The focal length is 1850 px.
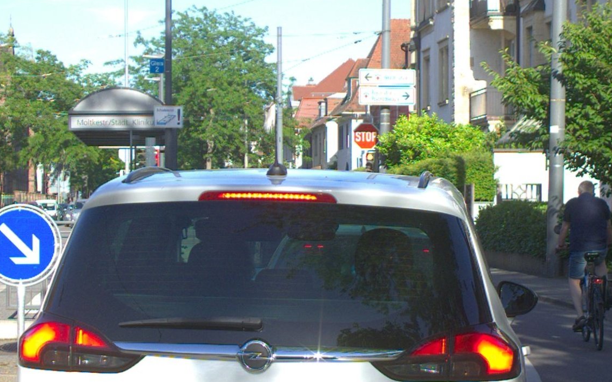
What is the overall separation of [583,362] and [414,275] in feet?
40.9

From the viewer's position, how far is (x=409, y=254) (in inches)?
233

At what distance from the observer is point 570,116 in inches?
1370

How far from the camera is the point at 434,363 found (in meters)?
5.83

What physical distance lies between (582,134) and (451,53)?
37.1m

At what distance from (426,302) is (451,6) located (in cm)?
6611

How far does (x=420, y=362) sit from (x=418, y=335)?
0.11 m

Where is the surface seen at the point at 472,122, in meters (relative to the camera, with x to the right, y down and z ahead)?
(5.36, -2.20, 59.81)

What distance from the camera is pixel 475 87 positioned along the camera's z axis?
67.1 meters

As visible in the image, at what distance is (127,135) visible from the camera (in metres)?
35.4

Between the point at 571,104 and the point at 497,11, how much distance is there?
30652 millimetres

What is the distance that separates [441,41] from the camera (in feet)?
243

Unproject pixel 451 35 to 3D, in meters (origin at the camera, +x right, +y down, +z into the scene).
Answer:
(5.60, -5.94, 71.52)

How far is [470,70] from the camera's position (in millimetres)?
67328

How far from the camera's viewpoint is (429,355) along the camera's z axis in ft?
19.1

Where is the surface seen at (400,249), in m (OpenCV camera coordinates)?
(0.30, 0.19, 5.94)

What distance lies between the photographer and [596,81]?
34.5 meters
